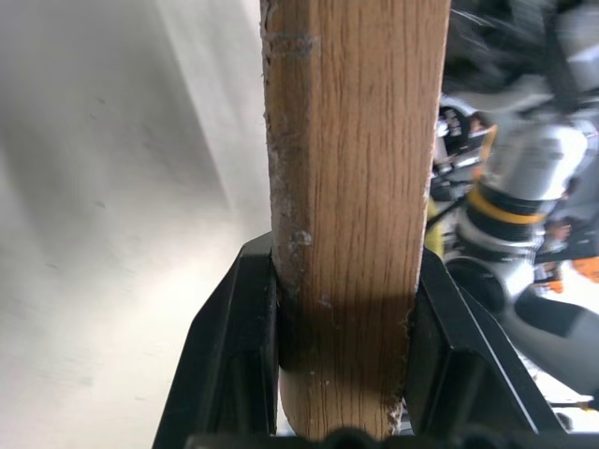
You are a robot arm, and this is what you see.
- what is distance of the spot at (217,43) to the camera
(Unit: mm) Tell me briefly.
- Roughly 244 mm.
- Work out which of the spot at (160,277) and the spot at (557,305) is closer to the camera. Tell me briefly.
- That's the spot at (160,277).
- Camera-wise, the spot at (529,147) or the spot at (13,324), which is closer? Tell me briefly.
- The spot at (13,324) is the nearer one.
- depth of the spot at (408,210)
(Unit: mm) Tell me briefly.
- 61 mm.
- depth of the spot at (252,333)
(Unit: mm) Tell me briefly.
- 60 mm or so.
